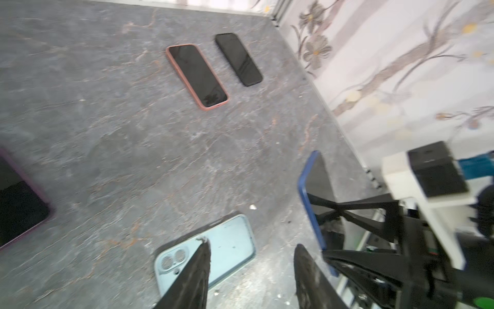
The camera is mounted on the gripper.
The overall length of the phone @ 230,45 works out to 152 mm.
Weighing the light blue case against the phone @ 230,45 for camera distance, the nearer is the light blue case.
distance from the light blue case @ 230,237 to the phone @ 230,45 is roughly 431 mm
